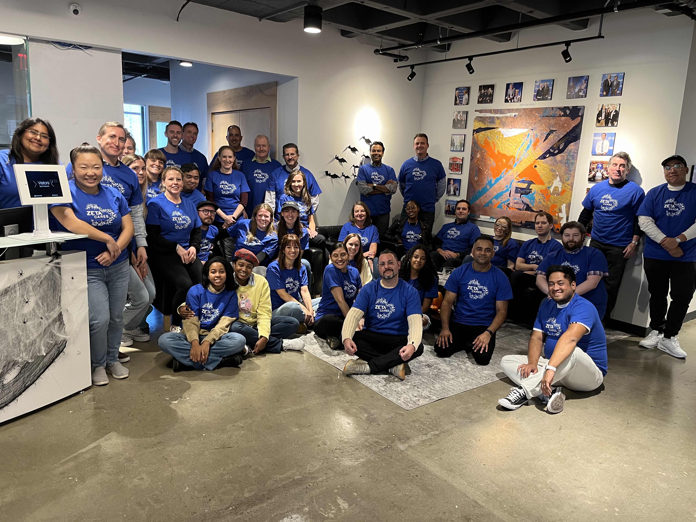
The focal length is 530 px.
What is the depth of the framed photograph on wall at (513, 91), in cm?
646.5
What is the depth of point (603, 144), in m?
5.63
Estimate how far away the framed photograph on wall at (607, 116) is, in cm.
556.6
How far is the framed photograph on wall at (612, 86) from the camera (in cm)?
552.0
